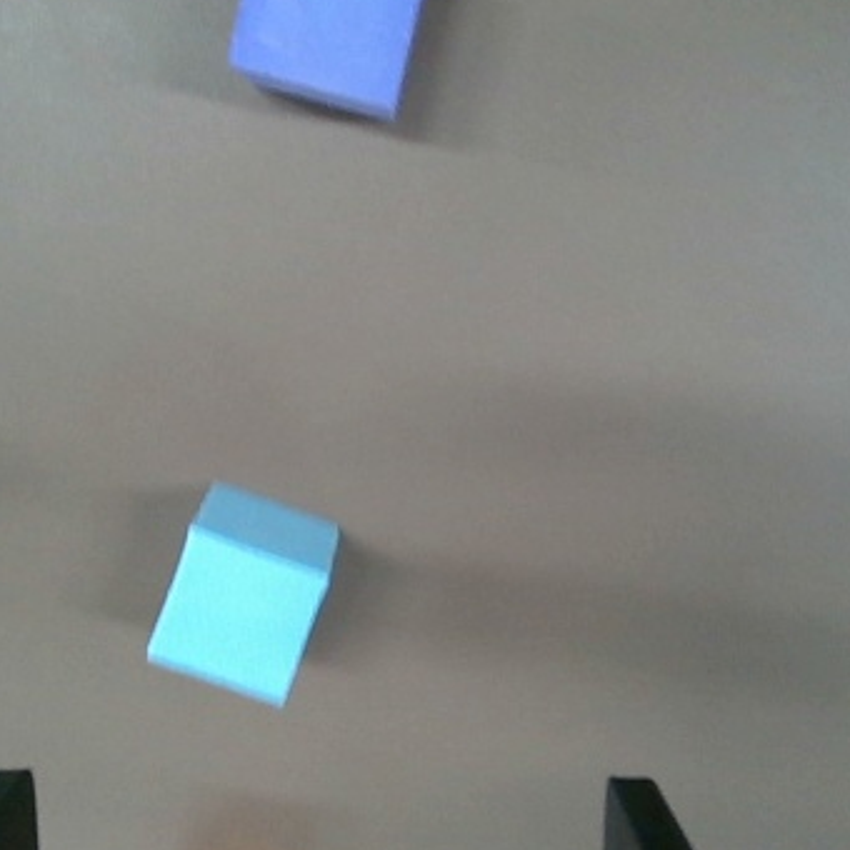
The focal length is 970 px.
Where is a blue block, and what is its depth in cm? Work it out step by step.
Position in the image: (243, 596)
Opposite edges: (215, 683), (278, 503)
Apparent span = √((278 − 215)² + (683 − 503)²) = 191 px
True span ≈ 8.2 cm
Depth = focal length × true span ÷ apparent span = 970 × 8.2 ÷ 191 = 41.6 cm
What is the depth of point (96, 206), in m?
0.40
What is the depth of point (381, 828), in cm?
48.2
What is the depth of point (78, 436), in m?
0.43
